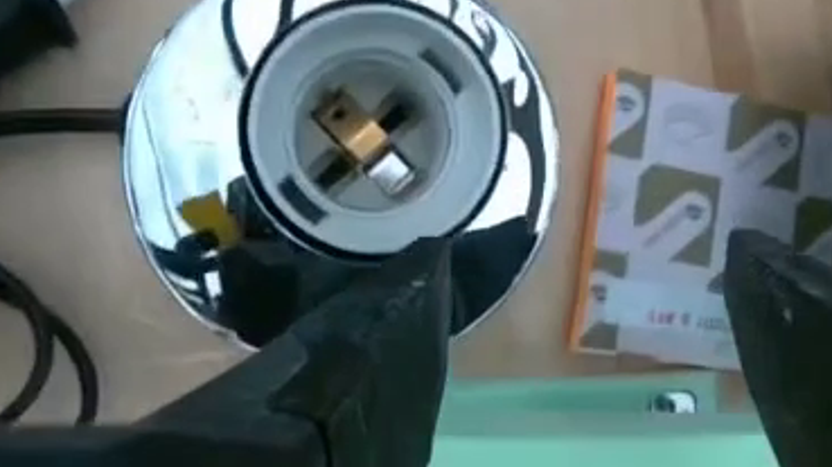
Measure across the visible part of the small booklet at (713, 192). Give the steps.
Real span ≈ 7.4 cm
Endpoints: (691, 365), (727, 94)
Span in the image = √((727 − 691)² + (365 − 94)²) = 273 px
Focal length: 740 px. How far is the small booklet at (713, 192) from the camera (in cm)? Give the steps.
Depth = focal length × real span / span in the image = 740 × 7.4 / 273 = 20.1 cm
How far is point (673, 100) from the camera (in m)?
0.201
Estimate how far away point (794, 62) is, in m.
0.218
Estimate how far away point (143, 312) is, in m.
0.165
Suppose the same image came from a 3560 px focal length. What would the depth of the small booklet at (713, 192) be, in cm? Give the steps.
Depth = focal length × real span / span in the image = 3560 × 7.4 / 273 = 96.5 cm
